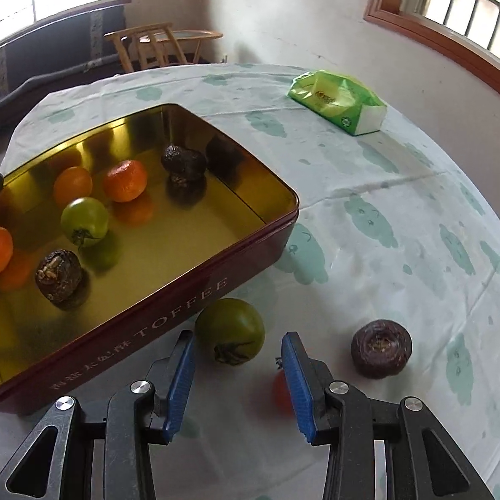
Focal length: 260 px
If a laser pointer's dot moved from the green tomato at pixel (228, 328) to the dark wrinkled fruit at pixel (383, 345) on a screen displaying this picture, would it travel right or left?
Right.
To centre the dark wrinkled fruit at pixel (383, 345) in the frame, would a right or left pan of the camera help?
Right.
